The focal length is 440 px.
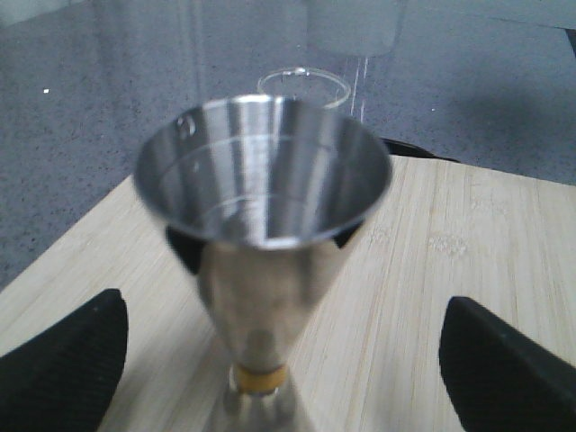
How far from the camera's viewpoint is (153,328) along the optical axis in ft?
0.612

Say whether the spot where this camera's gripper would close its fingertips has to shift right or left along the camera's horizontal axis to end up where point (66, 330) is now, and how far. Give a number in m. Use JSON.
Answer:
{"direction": "left", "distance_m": 0.043}

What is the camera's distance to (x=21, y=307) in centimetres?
19.1

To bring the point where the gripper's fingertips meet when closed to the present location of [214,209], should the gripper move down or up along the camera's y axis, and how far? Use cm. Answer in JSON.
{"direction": "up", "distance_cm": 3.0}

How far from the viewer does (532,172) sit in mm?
327

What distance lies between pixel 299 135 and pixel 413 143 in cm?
27.2

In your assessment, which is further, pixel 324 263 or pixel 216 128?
pixel 216 128

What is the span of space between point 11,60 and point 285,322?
1.549 ft

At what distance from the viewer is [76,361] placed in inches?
3.24

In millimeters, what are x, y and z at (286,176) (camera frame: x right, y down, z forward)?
(0, -5, 104)

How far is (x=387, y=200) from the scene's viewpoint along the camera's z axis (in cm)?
26.2

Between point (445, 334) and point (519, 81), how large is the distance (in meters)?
0.438

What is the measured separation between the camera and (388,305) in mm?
201

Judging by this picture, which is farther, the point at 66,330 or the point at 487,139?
the point at 487,139

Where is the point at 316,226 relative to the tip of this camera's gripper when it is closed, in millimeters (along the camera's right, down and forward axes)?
(7, -26, -13)

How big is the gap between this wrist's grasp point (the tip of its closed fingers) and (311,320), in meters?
0.079

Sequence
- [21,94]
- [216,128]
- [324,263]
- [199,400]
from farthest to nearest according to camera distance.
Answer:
[21,94]
[199,400]
[216,128]
[324,263]

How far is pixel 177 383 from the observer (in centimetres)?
16.8

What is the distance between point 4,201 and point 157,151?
236mm

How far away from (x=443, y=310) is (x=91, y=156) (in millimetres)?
278

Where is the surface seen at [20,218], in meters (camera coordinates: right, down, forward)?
(-0.157, 0.012, 0.262)

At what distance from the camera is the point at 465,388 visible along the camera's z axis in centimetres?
9.7

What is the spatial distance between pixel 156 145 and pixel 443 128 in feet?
1.084

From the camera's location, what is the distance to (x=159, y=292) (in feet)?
0.659

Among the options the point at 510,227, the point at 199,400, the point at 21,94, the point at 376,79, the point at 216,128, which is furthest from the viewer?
the point at 376,79

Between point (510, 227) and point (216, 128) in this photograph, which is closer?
point (216, 128)

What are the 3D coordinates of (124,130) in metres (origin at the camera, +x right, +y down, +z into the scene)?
(-0.128, -0.053, 0.347)
